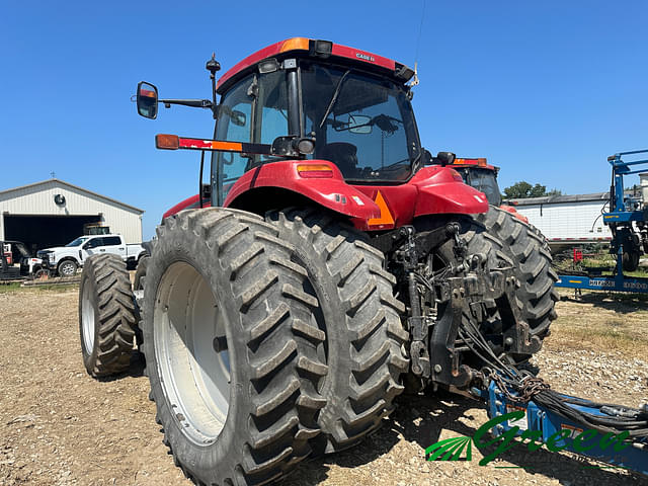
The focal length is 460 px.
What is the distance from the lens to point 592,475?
2.57 m

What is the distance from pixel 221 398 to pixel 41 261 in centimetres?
1907

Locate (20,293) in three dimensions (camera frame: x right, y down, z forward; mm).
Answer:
(-9301, 1537, 14016)

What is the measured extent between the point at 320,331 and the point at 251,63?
7.54ft

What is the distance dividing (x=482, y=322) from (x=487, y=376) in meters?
0.62

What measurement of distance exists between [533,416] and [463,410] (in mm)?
1246

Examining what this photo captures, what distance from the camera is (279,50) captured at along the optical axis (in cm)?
328

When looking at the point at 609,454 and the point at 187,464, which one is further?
the point at 187,464

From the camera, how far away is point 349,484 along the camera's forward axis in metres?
2.62

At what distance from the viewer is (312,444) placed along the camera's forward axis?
8.39 ft

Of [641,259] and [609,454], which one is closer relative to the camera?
[609,454]

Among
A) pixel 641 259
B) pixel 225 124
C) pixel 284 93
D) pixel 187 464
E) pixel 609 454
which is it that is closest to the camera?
pixel 609 454

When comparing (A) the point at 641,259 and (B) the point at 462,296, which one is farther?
(A) the point at 641,259

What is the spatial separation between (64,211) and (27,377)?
25706 mm

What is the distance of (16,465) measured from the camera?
3.04 metres

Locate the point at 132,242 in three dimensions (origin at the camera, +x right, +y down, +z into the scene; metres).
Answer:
(-12.13, -0.03, 28.89)

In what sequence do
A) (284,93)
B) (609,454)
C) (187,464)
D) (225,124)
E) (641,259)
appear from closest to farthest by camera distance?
1. (609,454)
2. (187,464)
3. (284,93)
4. (225,124)
5. (641,259)

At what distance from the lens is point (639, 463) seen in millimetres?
2031

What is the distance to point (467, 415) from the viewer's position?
3.52 metres

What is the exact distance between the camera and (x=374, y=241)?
3.36 metres

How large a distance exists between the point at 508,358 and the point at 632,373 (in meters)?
2.34

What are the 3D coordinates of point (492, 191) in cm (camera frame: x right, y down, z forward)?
(411, -125, 1115)

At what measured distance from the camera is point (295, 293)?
227 centimetres
